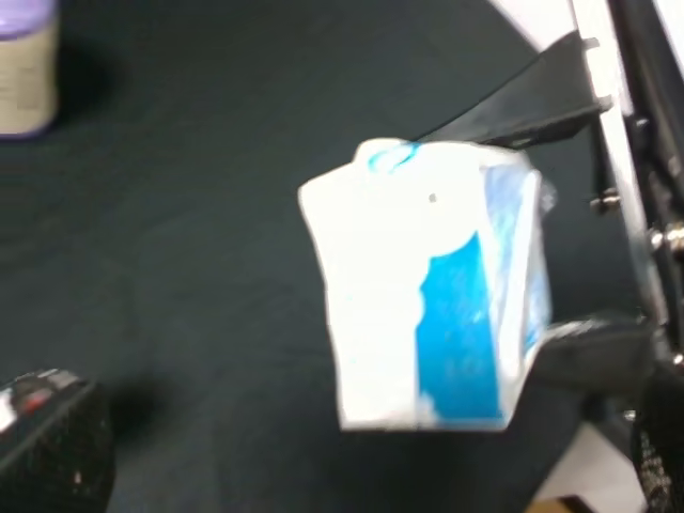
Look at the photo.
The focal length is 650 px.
Does the camera see point [319, 77] from a shorter distance than point [248, 250]?
A. Yes
B. No
-> B
How far back from the lens is point [174, 248]?
A. 47.5 centimeters
B. 22.1 centimeters
-> A
Along the optical axis, what's the offset from point [282, 262] to point [565, 185]?
A. 30.5 centimeters
B. 16.0 centimeters
C. 8.4 centimeters
-> B
For this image, determine the depth of point [296, 423].
A. 46.0 centimeters
B. 22.9 centimeters
-> A
From this vantage point, how far off is point [184, 450]?
A. 26.8 centimeters
B. 42.3 centimeters
C. 16.9 centimeters
D. 66.9 centimeters
-> B
How far off is point [174, 248] from point [296, 423]?
A. 15.4 centimeters
B. 8.4 centimeters
C. 28.1 centimeters
D. 51.5 centimeters
-> A
